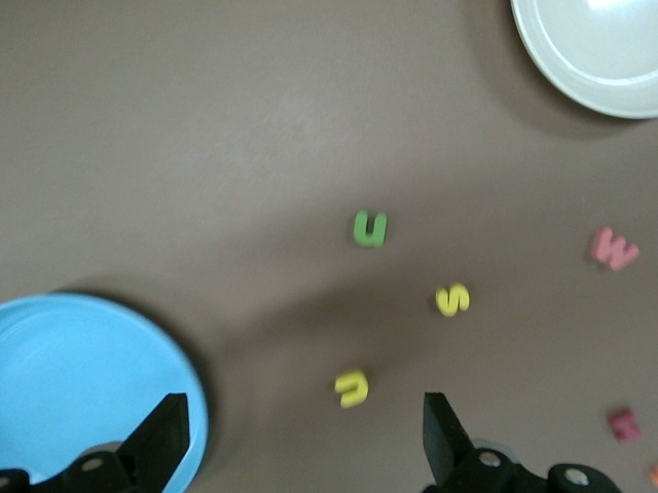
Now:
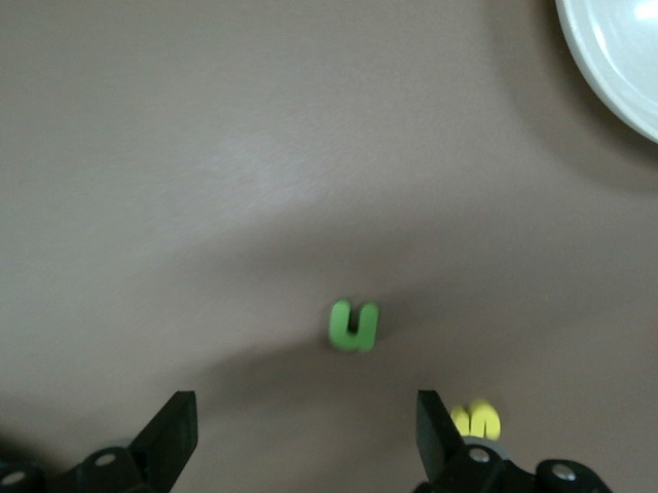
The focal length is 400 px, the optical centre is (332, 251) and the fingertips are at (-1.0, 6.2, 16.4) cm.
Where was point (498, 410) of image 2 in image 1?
[468, 290]
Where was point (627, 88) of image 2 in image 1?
[562, 63]
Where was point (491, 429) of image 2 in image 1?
[463, 302]
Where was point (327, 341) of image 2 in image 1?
[352, 239]
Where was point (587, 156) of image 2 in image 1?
[534, 113]
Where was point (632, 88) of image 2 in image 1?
[565, 63]
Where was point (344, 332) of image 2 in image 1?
[364, 233]
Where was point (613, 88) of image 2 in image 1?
[548, 65]
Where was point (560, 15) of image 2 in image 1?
[513, 12]
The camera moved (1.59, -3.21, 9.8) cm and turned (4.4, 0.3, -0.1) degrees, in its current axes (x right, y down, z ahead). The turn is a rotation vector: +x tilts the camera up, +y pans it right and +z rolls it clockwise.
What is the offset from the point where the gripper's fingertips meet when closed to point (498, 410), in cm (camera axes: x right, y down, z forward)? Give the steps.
Match in image 1: (468, 290)
Lens distortion: small
Without the rotation = (468, 290) rotated by (-4.4, -0.3, 0.1) degrees = (467, 321)
Parallax in y = 321 - 410 = -89 px
Pixels from centre = 321 - 251 = 70 px
Depth = (focal length * move down - pixels from centre * move ahead) / parallax = (400 * (-3.21) - 70 * 9.8) / (-89) = (-1284 - 686) / (-89) = -1970 / (-89) = 22.1 cm
Right of the camera ≈ 9.3 cm
Down from the camera ≈ 8.9 cm
Offset = (right, down, depth) - fingertips = (9.3, 8.9, 22.1) - (-1.0, 6.2, 16.4) = (10.3, 2.7, 5.7) cm
Between the fingers? no
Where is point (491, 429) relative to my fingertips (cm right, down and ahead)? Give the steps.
Match in image 1: (463, 302)
Lens distortion: small
Without the rotation = (463, 302) rotated by (-4.4, -0.3, 0.1) degrees = (462, 334)
Parallax in y = 334 - 429 = -95 px
Pixels from centre = 334 - 251 = 83 px
Depth = (focal length * move down - pixels from centre * move ahead) / parallax = (400 * (-3.21) - 83 * 9.8) / (-95) = (-1284 - 813.4) / (-95) = -2097.4 / (-95) = 22.1 cm
Right of the camera ≈ 8.9 cm
Down from the camera ≈ 10.0 cm
Offset = (right, down, depth) - fingertips = (8.9, 10.0, 22.1) - (-1.0, 6.2, 16.4) = (9.9, 3.8, 5.7) cm
Between the fingers? no
